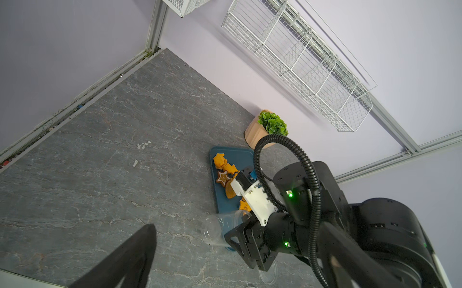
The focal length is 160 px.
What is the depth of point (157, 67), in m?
0.596
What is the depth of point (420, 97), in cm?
59.7
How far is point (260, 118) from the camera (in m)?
0.599
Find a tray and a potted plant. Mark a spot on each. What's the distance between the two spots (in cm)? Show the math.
Tray: at (239, 156), depth ≈ 62.4 cm
Potted plant: at (267, 124), depth ≈ 57.8 cm
Gap across the image ≈ 14.7 cm
Depth gap = 62.4 - 57.8 = 4.6 cm
Total distance = √(gap across the image² + depth gap²) = √(14.7² + 4.6²) = 15.4 cm
